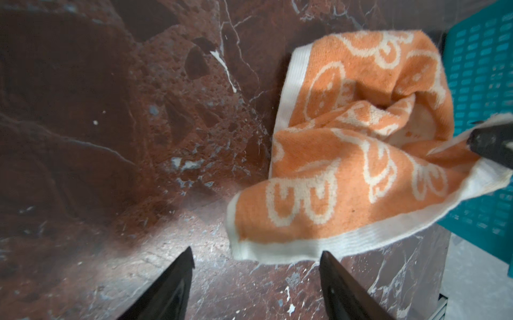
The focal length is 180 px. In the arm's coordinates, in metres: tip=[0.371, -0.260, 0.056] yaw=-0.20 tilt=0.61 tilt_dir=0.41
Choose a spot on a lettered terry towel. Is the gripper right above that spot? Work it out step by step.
Lettered terry towel: pixel (367, 176)
Going straight down, the gripper lands at: (222, 225)
Gap right in the image ≈ 0.069 m
Gap up in the image ≈ 0.039 m
Image right, in the arm's axes = (cos(yaw), sin(yaw)) = (cos(-0.20), sin(-0.20)) = (0.980, -0.199)
Image up, in the arm's axes = (-sin(yaw), cos(yaw)) = (0.199, 0.980)
Move = gap right × image right + gap up × image up = 0.069 × (0.980, -0.199) + 0.039 × (0.199, 0.980) = (0.075, 0.024) m
Target = tip + move = (0.371, -0.260) + (0.075, 0.024) = (0.446, -0.236) m
Distance to move = √(0.075² + 0.024²) = 0.079 m
Lined up (within 0.02 m)? 0.079 ≥ 0.02, so no
